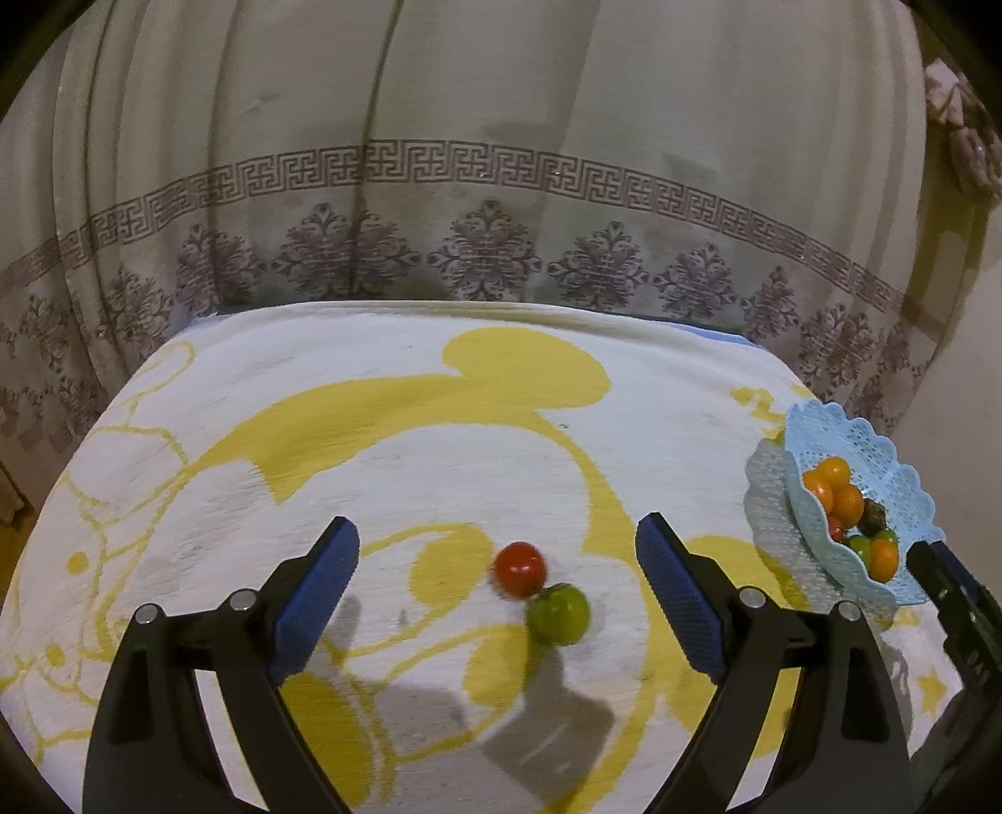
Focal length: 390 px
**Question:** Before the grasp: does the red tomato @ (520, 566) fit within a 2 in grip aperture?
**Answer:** Yes.

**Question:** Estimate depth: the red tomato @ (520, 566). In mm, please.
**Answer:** 179 mm.

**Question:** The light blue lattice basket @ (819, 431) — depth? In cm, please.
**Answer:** 26.9 cm.

